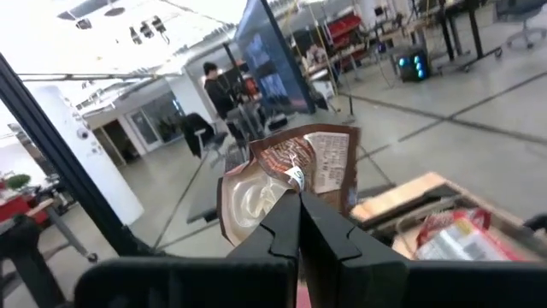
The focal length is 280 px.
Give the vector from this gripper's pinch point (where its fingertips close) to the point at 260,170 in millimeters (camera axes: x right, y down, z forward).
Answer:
(-17, -12, 19)

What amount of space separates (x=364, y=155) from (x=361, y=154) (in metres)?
0.063

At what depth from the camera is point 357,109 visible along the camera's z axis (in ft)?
15.587

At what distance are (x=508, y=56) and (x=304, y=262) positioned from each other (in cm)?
515.9

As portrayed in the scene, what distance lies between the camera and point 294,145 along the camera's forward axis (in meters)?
0.133

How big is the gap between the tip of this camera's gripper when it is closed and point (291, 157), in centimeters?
2.9

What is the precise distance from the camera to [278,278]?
0.035 metres

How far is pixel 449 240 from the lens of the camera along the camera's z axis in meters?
0.405

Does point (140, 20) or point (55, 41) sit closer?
point (55, 41)

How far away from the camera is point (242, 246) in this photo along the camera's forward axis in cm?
6.3

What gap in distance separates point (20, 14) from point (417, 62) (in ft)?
17.175

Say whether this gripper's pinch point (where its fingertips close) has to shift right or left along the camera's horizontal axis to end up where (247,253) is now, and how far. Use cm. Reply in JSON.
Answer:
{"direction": "left", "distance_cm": 1.6}

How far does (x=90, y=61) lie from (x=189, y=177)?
238.6cm

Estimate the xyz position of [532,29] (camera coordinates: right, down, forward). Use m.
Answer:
(3.740, -1.823, 3.989)

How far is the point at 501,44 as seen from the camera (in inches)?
161.32

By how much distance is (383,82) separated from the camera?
5.516m

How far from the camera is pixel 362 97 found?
5.220 meters

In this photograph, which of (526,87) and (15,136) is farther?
(15,136)

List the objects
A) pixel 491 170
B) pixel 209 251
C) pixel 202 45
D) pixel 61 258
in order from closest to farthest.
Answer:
pixel 491 170 < pixel 209 251 < pixel 61 258 < pixel 202 45

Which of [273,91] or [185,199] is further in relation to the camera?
[185,199]

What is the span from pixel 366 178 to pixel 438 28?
12.380ft

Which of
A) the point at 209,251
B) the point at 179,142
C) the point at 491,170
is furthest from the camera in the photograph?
the point at 179,142

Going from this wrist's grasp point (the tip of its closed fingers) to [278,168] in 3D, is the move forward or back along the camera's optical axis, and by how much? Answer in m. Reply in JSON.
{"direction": "forward", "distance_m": 0.019}

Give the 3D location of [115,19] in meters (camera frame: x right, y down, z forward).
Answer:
(-2.332, -2.011, 4.054)

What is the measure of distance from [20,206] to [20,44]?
1872mm

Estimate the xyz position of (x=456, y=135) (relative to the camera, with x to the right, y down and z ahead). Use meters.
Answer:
(1.729, -0.191, 2.605)

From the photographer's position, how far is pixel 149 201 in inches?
184.10
